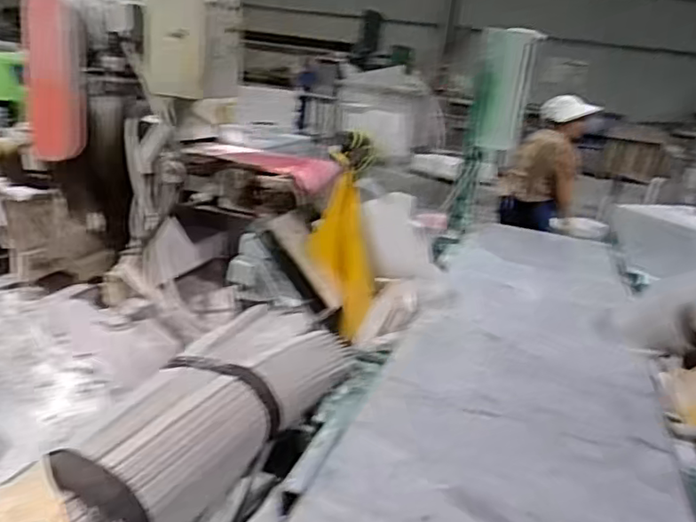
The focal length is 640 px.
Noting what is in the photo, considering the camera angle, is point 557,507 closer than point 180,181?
Yes

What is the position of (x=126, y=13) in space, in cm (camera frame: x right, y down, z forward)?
(-91.3, -101.9, 261.8)

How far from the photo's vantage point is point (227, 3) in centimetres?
255.2

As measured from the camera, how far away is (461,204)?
2736 mm

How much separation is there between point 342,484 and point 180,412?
44.0cm

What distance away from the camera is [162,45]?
2.558 meters

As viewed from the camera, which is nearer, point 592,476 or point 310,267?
point 592,476

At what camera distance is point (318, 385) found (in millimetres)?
1382

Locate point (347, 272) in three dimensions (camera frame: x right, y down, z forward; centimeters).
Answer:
(-0.1, 3.0, 171.4)

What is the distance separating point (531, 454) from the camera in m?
1.099

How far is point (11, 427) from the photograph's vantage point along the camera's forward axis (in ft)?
6.717

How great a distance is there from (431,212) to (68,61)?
63.53 inches

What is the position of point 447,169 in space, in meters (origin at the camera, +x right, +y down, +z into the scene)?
(0.424, -0.390, 2.699)

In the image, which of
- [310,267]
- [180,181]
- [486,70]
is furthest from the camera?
[180,181]

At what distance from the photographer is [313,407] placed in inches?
54.45

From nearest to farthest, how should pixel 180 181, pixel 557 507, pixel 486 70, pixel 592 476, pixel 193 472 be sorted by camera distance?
pixel 557 507 < pixel 592 476 < pixel 193 472 < pixel 486 70 < pixel 180 181

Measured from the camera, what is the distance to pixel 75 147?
269.3 cm

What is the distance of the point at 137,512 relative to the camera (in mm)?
1016

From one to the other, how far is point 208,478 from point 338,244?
2.337 ft

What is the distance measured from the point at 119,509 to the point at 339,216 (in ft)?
3.110

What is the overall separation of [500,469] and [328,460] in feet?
0.954

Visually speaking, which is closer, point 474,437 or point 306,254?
point 474,437

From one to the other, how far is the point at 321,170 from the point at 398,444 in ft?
5.987
